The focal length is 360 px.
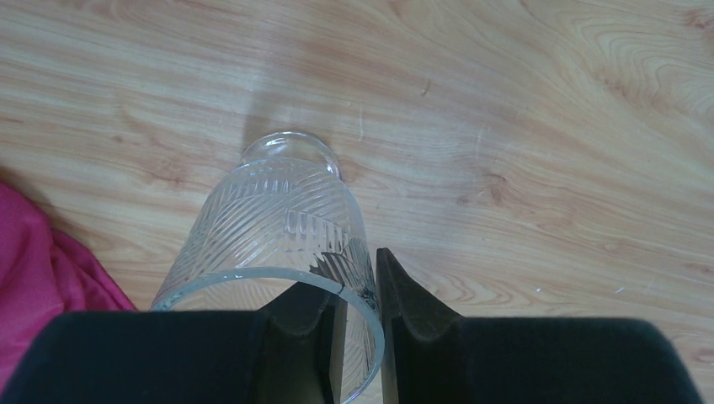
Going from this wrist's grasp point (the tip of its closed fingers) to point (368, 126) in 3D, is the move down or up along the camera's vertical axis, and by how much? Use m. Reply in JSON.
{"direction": "up", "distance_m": 0.059}

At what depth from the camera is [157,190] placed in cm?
19.7

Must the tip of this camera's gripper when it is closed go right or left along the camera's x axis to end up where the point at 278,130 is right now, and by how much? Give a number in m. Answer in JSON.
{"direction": "left", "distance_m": 0.043}

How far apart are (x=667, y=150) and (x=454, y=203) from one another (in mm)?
126

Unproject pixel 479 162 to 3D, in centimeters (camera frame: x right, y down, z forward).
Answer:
(6.5, -2.4, 20.3)

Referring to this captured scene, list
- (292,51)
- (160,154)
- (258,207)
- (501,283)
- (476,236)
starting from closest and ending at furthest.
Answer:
(258,207) → (292,51) → (160,154) → (476,236) → (501,283)

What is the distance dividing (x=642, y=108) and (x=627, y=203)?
0.062 m

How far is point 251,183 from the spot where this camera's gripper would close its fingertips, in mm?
52

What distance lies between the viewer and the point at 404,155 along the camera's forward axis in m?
0.197

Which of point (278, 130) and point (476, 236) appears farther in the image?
point (476, 236)

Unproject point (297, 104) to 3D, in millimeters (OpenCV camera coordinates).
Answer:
(-32, -50, 178)

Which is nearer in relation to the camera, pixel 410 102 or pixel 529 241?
pixel 410 102

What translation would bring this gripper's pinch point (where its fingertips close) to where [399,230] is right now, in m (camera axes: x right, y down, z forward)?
(0.023, -0.004, 0.073)

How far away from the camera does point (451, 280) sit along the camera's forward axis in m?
0.248

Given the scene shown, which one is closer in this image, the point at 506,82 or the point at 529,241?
the point at 506,82

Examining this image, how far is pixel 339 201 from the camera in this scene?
135 millimetres

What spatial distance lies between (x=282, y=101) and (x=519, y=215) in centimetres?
15.4

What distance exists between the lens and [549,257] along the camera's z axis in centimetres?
24.4

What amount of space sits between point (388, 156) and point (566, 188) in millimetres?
111

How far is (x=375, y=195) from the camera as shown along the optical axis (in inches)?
8.22

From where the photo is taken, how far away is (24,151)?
0.592 ft

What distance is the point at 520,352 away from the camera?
0.032 meters

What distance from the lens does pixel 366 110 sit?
183mm

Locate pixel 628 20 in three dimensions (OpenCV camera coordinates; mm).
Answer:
(125, -87, 169)

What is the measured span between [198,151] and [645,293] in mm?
323

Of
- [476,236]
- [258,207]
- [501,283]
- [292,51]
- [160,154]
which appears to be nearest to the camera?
[258,207]

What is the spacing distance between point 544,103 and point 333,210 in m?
0.133
